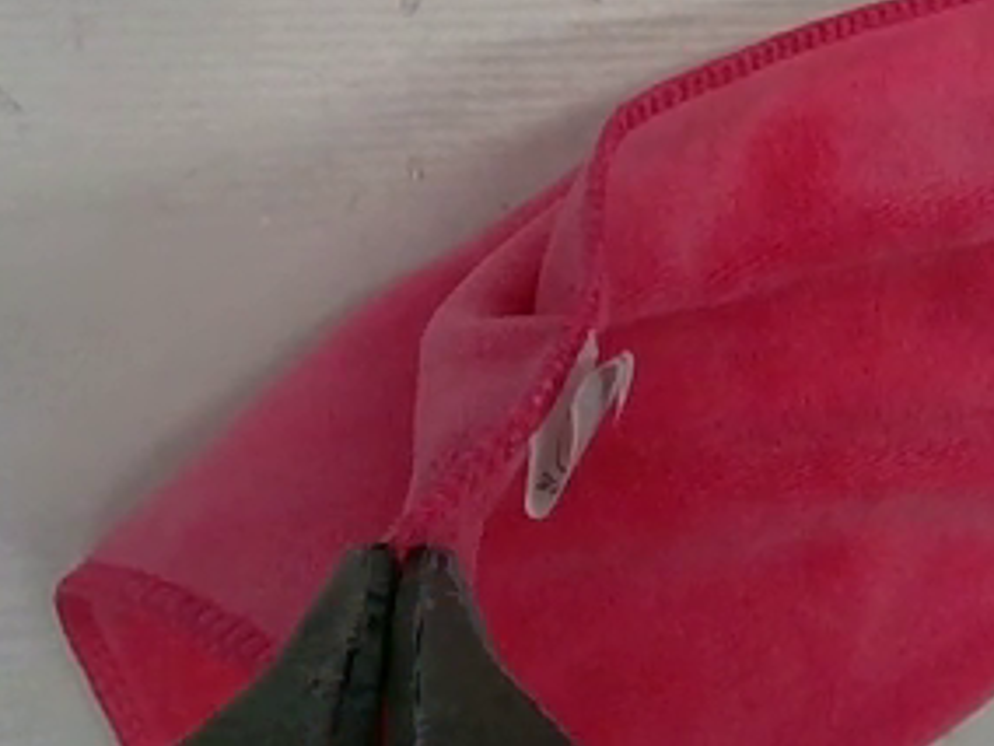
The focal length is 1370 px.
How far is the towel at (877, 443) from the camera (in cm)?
28.2
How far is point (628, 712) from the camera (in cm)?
26.2
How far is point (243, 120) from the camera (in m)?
0.246
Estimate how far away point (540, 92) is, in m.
0.258
